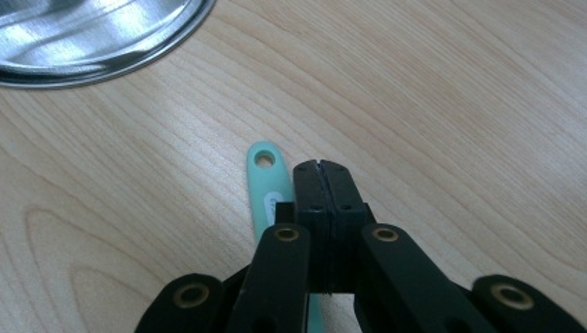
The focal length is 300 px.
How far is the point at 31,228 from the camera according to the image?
0.105m

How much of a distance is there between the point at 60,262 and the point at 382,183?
12.2 cm

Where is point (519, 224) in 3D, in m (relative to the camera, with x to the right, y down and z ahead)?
(0.095, 0.024, 0.124)

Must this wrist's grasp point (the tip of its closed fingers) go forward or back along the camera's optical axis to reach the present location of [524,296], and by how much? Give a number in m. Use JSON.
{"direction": "back", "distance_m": 0.057}

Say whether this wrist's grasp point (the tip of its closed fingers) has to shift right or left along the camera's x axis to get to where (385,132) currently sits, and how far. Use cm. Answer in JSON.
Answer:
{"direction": "right", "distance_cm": 3.2}

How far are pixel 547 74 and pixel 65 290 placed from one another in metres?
0.235

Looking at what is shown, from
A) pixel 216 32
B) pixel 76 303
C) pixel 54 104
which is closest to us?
pixel 76 303

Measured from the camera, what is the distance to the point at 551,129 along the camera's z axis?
0.143 metres

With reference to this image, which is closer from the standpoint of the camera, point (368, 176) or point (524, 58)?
point (368, 176)

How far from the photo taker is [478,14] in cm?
16.7

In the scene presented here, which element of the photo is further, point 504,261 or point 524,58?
point 524,58

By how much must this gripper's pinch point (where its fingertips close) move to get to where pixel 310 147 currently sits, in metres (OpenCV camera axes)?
(-0.001, -0.016, 0.015)

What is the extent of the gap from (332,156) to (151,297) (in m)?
0.085

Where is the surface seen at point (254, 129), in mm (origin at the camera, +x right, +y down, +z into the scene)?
(-16, -16, 128)

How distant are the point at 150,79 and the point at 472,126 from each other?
0.148m

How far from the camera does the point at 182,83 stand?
13.2 centimetres

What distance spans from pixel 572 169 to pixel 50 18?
0.243 m

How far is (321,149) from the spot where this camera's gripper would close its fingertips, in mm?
22

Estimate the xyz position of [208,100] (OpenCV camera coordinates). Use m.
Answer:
(-0.036, -0.029, 0.131)

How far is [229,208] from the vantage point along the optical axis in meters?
0.115

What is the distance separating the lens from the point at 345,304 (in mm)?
92

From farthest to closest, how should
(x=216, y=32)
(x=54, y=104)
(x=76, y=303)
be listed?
1. (x=216, y=32)
2. (x=54, y=104)
3. (x=76, y=303)

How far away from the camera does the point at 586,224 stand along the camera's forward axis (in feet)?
0.418

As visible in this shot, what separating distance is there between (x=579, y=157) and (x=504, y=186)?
44mm

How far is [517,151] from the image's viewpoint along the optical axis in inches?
5.39

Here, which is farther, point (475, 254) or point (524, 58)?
point (524, 58)

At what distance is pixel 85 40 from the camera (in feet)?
0.427
